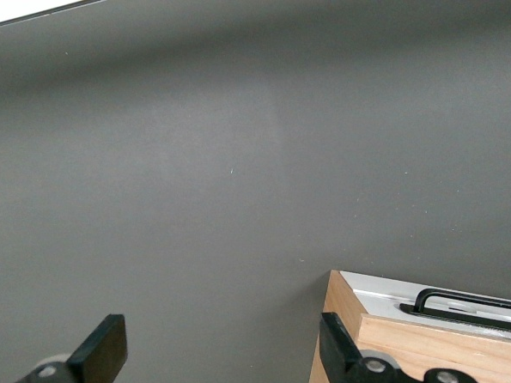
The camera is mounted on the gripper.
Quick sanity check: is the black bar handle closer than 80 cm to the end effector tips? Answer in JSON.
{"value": true}

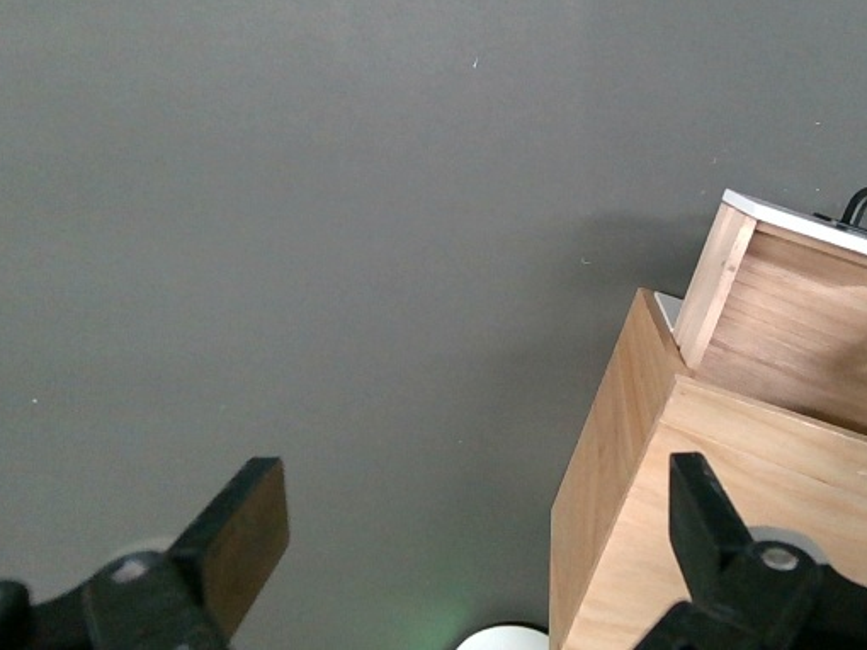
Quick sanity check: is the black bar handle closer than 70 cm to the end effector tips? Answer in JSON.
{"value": true}

